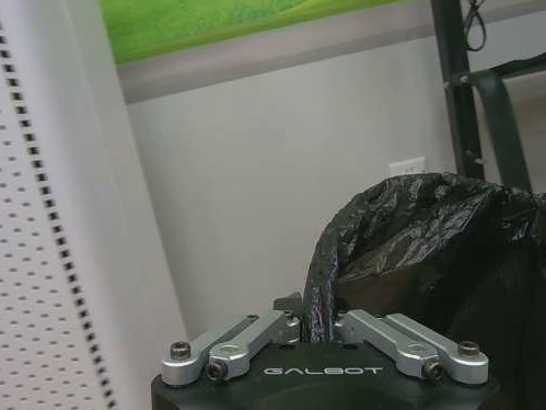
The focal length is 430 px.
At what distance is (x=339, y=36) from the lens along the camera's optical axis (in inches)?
36.99

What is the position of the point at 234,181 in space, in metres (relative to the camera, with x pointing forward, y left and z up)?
(0.994, 0.088, 0.054)

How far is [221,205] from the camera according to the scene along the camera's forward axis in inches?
39.50

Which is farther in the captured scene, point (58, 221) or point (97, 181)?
point (97, 181)

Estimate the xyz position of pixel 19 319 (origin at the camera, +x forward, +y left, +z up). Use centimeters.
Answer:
(47.6, 27.8, -12.5)

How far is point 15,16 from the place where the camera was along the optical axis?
445 mm

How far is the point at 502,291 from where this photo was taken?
267mm

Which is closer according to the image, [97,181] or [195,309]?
[97,181]

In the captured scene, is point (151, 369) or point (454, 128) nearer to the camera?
point (151, 369)

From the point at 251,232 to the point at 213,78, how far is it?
35.9 cm

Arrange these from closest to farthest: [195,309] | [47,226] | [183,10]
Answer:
[47,226], [183,10], [195,309]

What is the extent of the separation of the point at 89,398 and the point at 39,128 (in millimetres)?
306

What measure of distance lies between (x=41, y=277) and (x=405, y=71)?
2.688ft

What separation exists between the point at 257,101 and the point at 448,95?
0.401m

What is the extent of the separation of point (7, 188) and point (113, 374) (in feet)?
0.778

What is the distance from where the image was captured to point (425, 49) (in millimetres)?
942

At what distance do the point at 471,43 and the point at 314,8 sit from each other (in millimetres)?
358

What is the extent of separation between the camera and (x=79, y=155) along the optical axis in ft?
1.631

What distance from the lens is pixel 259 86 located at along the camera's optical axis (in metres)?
0.959

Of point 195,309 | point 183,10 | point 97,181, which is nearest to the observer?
point 97,181

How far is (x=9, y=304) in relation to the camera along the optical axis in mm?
473

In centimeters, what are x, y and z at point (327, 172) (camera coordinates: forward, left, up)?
(98.8, -12.6, 7.4)

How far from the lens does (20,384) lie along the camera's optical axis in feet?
1.598
